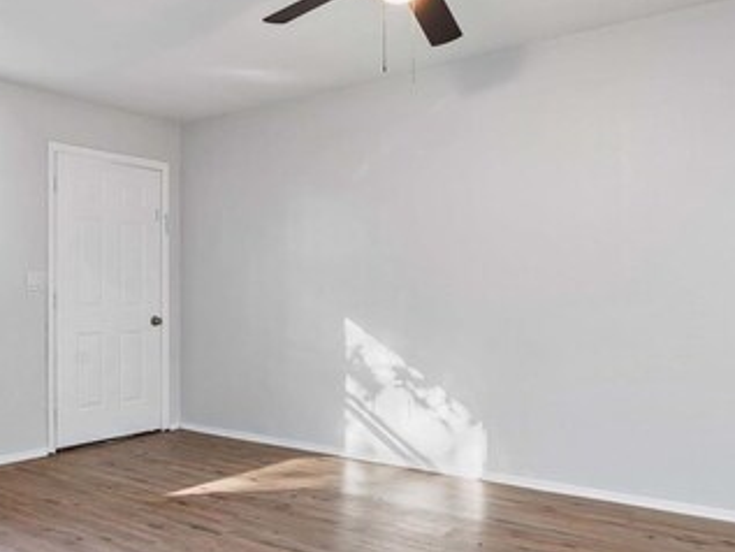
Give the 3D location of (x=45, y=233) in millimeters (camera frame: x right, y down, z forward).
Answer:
(-2282, -302, 4575)

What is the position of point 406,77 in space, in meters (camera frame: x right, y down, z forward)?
(0.24, -1.29, 4.52)

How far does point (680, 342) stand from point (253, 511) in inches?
93.4

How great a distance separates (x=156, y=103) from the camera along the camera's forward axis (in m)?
4.98

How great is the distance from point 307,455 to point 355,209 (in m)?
1.75

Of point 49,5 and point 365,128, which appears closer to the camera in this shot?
point 49,5

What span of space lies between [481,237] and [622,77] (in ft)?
3.74

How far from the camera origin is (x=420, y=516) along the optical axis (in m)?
3.49

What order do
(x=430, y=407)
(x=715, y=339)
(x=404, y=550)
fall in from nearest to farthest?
(x=404, y=550) < (x=715, y=339) < (x=430, y=407)

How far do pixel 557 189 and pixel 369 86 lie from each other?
1479 millimetres

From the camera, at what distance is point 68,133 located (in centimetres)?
474

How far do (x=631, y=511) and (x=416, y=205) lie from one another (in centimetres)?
214

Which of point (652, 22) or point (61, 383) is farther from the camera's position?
point (61, 383)

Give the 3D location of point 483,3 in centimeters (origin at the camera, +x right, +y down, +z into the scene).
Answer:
(55, -134, 346)

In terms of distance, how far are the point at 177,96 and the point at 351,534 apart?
327 cm

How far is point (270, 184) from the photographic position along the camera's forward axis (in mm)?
5108

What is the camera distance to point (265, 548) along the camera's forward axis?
297cm

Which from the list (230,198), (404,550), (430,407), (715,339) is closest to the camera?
(404,550)

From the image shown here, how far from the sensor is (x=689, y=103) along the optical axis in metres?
3.67

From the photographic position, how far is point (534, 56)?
13.3 feet

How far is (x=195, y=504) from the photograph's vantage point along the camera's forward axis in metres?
3.55

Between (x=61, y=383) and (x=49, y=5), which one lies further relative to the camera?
(x=61, y=383)

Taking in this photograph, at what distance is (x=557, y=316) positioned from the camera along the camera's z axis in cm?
398
